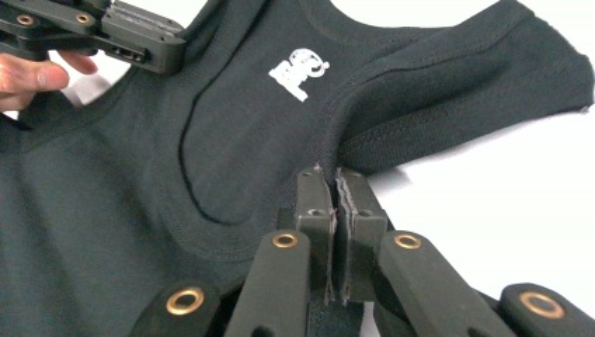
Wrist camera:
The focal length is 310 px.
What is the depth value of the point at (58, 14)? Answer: approx. 14.5 cm
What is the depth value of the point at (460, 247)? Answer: approx. 10.5 cm
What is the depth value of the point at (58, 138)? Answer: approx. 20.0 cm
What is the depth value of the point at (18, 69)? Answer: approx. 14.9 cm
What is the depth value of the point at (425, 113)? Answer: approx. 9.7 cm
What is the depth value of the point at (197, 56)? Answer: approx. 18.6 cm
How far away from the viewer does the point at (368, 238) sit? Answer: approx. 7.4 cm
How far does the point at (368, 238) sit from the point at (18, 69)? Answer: approx. 18.3 cm
